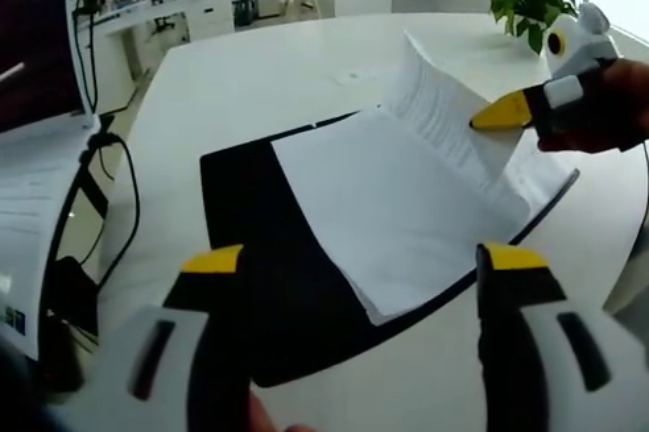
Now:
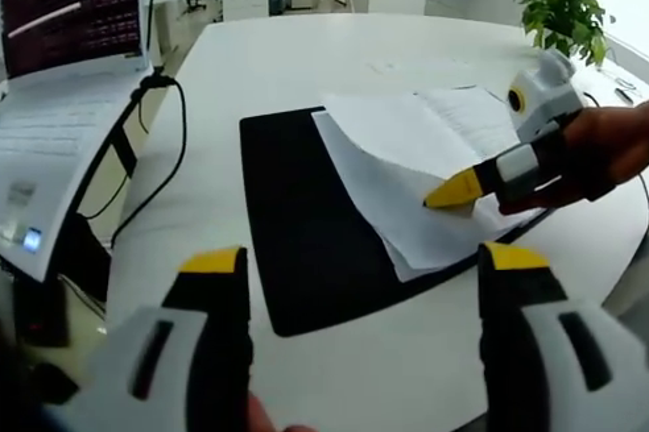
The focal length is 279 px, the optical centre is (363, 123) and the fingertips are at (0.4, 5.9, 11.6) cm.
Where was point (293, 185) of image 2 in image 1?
[256, 227]
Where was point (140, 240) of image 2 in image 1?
[117, 298]
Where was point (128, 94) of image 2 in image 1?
[77, 157]
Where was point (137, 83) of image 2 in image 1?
[85, 143]
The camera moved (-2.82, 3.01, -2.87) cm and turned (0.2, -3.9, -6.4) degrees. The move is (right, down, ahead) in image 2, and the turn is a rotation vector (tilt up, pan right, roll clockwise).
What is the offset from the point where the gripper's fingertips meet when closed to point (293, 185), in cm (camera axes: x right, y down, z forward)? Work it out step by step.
Same point in image 1: (256, 227)
Lens distortion: too large to triangulate
Depth ≈ 30.4 cm
Right of the camera ≈ -8.0 cm
Down from the camera ≈ 7.0 cm
From the fingertips = (right, down, depth) − fingertips = (-8.0, 7.0, 30.4) − (0.4, 5.9, 11.6) = (-8.4, 1.1, 18.8) cm
Between the fingers? no
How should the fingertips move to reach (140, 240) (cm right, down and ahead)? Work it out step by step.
Same point in image 1: (117, 298)
Lens distortion: too large to triangulate
Depth ≈ 20.3 cm
Right of the camera ≈ -23.6 cm
Down from the camera ≈ 12.4 cm
From the fingertips = (right, down, depth) − fingertips = (-23.6, 12.4, 20.3) − (0.4, 5.9, 11.6) = (-24.0, 6.5, 8.7) cm
Between the fingers? no
